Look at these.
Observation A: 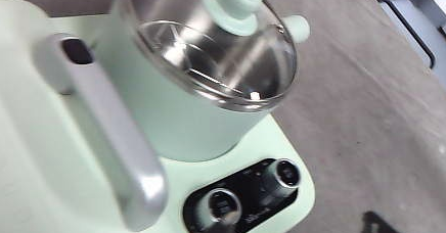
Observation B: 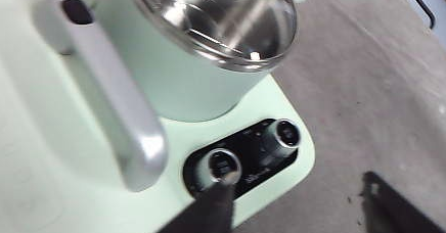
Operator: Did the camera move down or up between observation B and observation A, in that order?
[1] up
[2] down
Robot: 1
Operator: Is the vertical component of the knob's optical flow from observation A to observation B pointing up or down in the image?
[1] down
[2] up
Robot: 2
